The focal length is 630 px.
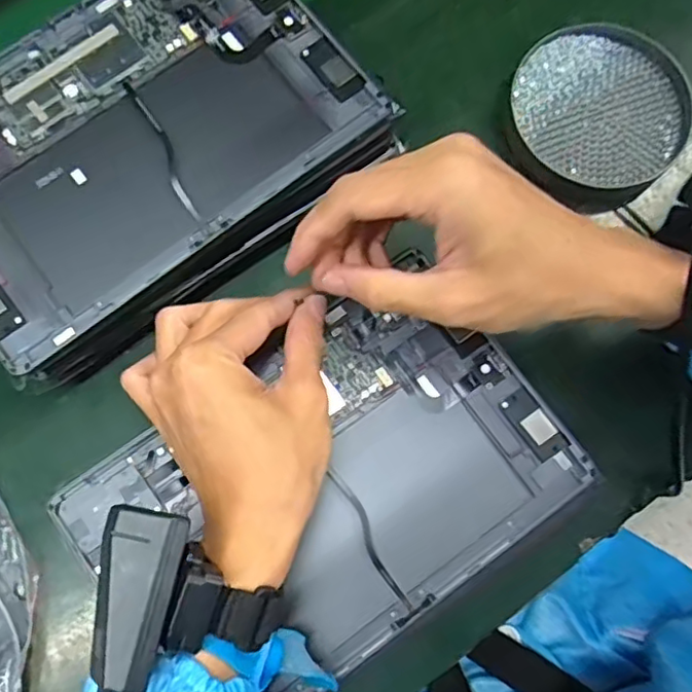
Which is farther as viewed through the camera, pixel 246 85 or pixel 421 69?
pixel 421 69

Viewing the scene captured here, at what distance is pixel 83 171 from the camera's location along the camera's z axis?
13.93 inches

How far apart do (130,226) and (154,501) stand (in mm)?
152

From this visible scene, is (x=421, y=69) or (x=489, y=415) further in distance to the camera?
(x=421, y=69)

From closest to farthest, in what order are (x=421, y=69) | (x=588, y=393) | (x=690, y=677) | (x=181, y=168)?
1. (x=690, y=677)
2. (x=181, y=168)
3. (x=588, y=393)
4. (x=421, y=69)

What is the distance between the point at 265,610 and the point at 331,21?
1.307 ft

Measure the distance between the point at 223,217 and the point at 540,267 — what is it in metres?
0.171

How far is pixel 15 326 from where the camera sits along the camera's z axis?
326 mm

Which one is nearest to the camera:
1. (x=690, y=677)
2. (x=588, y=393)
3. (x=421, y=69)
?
(x=690, y=677)

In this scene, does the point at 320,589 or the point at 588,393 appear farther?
the point at 588,393

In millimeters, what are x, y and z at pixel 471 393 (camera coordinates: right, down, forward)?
(71, 27, 359)

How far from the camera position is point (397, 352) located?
0.364 m

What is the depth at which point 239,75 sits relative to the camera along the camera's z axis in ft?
1.228

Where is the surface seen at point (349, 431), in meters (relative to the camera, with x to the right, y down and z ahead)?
(0.001, 0.049, 0.352)

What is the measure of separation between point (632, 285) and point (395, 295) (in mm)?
103

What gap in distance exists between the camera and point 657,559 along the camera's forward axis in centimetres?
53.5

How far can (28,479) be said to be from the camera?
1.185 feet

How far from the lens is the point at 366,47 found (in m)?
0.456

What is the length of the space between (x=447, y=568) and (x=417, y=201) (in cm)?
19.3

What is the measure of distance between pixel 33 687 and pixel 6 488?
11.3cm

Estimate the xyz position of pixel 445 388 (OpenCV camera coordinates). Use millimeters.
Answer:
(56, 25, 360)

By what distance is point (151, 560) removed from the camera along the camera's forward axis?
240 millimetres

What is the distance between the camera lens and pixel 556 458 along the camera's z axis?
1.156ft
